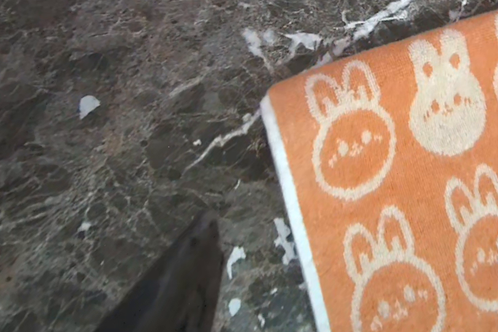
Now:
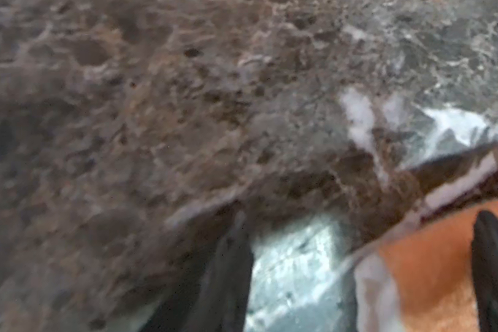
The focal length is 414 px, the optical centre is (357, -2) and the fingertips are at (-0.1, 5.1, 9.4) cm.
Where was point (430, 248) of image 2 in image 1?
[285, 88]
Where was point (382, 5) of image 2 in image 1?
out of view
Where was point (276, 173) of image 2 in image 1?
[217, 70]
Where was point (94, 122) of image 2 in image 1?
[137, 53]
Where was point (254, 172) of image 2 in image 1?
[206, 69]
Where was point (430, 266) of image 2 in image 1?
[286, 96]
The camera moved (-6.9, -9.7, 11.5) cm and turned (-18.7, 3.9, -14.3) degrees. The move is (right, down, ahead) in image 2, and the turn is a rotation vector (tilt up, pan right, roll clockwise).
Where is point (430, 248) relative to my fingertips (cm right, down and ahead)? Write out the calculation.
In image 1: (285, 88)
Lens distortion: small
Without the rotation = (285, 88) rotated by (18.7, -3.9, 14.3) degrees = (253, -71)
Parallax in y = -71 - 248 = -319 px
Pixels from centre = -71 - (-2) = -69 px
Depth = (focal length * move down - pixels from centre * move ahead) / parallax = (414 * (-9.7) - (-69) * 11.5) / (-319) = (-4015.8 - (-793.5)) / (-319) = -3222.3 / (-319) = 10.1 cm
Right of the camera ≈ 1.8 cm
Down from the camera ≈ 5.7 cm
From the fingertips = (right, down, depth) - fingertips = (1.8, 5.7, 10.1) - (-0.1, 5.1, 9.4) = (1.9, 0.6, 0.7) cm
Is that point where the fingertips would close? yes
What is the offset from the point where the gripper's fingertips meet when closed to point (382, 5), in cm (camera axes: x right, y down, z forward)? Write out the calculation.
In image 1: out of view, so can't triangulate
Depth by eye ≈ 10.4 cm
Right of the camera = (x - centre x) * depth / focal length = (382 - 357) * 10.4 / 414 = 0.6 cm
Down from the camera = (y - centre y) * depth / focal length = (5 - (-2)) * 10.4 / 414 = 0.2 cm
From the fingertips = (right, down, depth) - fingertips = (0.6, 0.2, 10.4) - (-0.1, 5.1, 9.4) = (0.7, -4.9, 1.0) cm
Is that point where the fingertips would close? no
